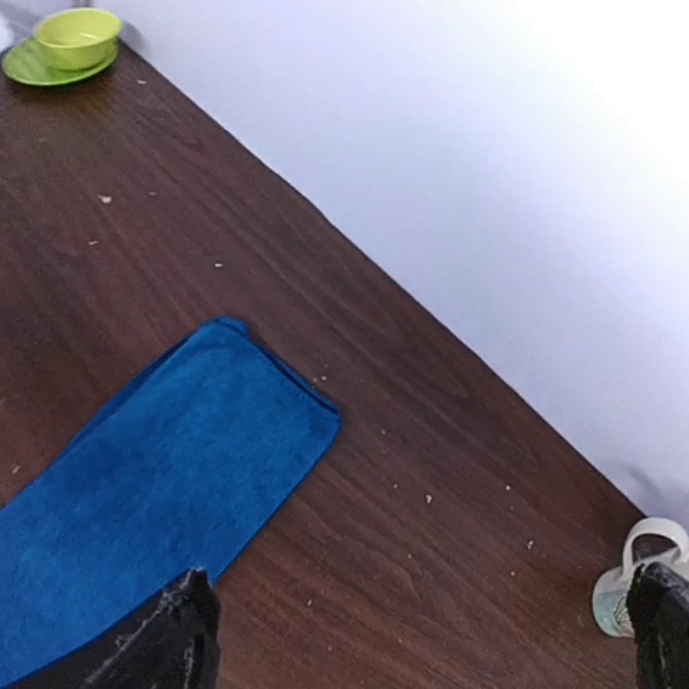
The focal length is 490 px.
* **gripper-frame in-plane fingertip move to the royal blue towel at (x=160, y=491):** 181 mm to the left, then 126 mm down
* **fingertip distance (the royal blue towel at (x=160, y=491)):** 275 mm
